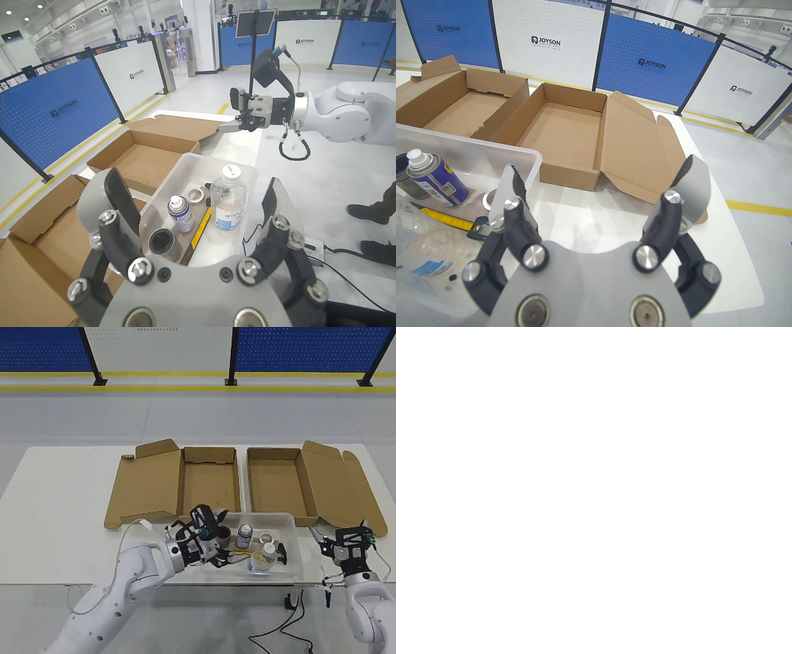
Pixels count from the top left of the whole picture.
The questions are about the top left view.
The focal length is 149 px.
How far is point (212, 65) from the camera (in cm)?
406.8
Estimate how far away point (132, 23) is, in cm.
402.1
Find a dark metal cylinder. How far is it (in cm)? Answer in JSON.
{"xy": [163, 243], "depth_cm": 28.3}
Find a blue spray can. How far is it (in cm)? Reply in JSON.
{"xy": [182, 213], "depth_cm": 28.6}
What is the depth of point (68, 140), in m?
2.002
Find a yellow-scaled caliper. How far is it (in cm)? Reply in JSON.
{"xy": [201, 228], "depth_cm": 34.4}
